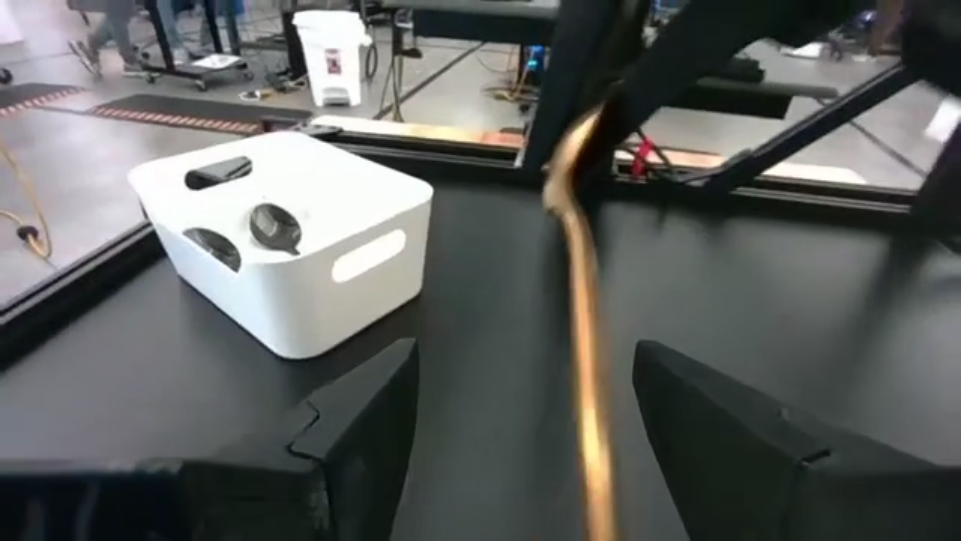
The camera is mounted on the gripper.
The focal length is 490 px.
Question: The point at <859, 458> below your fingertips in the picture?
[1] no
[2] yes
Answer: [2]

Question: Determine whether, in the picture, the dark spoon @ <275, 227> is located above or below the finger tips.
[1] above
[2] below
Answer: [1]

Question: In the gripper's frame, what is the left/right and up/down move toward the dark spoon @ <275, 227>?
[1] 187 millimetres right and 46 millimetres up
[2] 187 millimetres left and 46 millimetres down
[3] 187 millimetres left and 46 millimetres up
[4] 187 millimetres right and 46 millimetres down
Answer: [2]

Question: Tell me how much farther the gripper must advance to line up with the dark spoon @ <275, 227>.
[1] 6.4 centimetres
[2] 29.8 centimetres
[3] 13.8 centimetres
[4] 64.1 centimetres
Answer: [2]

